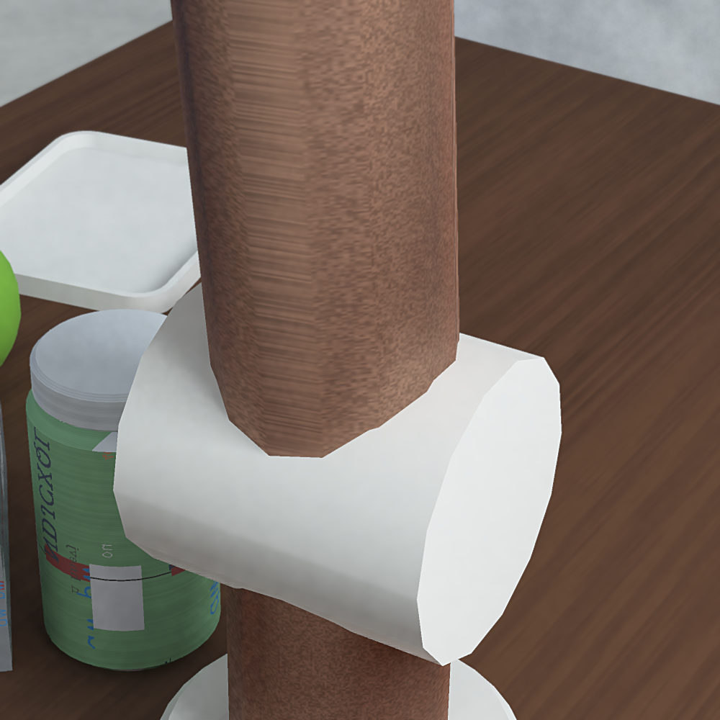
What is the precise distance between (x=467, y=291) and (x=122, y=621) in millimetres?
318

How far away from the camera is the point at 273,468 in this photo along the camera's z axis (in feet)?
1.81

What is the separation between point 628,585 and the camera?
77.8cm

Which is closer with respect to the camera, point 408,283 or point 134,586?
point 408,283

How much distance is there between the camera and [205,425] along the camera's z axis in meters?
0.56

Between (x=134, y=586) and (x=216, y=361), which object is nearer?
(x=216, y=361)

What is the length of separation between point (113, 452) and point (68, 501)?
0.03m

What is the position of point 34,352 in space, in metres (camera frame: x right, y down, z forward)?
(-0.111, -0.003, 0.690)

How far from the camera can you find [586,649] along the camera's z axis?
745mm

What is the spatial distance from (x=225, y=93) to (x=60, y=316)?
1.546 ft

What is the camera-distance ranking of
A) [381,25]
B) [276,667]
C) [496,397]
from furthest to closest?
1. [276,667]
2. [496,397]
3. [381,25]

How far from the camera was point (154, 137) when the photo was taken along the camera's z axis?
111.2 centimetres

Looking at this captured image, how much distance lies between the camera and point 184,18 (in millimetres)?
488

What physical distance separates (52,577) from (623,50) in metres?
0.73

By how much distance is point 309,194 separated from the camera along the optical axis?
1.631 feet

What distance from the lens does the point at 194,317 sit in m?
0.58

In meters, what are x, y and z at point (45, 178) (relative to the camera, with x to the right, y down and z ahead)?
(-0.165, -0.095, 1.060)
